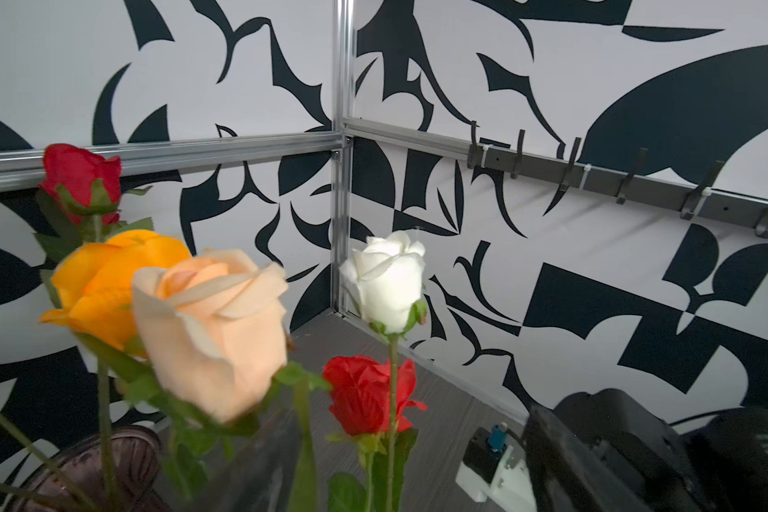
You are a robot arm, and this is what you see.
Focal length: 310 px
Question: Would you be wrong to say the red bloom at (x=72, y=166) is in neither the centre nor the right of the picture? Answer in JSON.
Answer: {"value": "no"}

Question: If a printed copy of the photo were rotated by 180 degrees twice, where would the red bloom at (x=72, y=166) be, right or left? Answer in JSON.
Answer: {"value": "left"}

